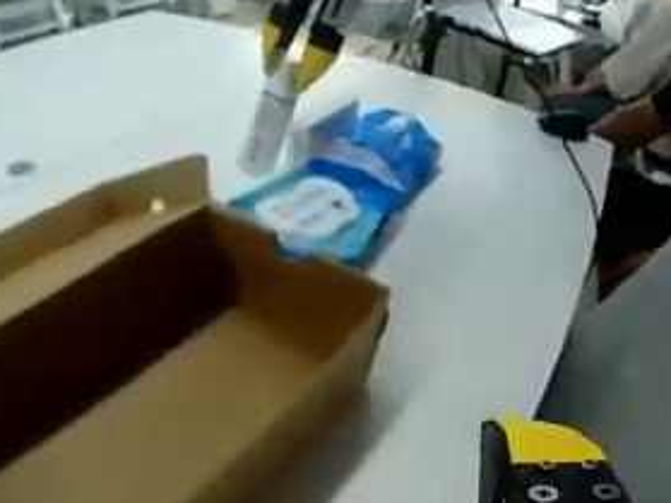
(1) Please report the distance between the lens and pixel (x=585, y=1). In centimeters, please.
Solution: I'd estimate 162.3 cm.
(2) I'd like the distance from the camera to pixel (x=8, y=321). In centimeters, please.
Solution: Roughly 24.5 cm from the viewpoint.
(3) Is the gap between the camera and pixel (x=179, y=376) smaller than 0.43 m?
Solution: Yes.
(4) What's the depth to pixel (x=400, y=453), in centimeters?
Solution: It's about 32.4 cm away.
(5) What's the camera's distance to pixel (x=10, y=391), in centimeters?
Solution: The camera is 25.8 cm from pixel (x=10, y=391).
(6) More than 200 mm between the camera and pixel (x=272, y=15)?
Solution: Yes.
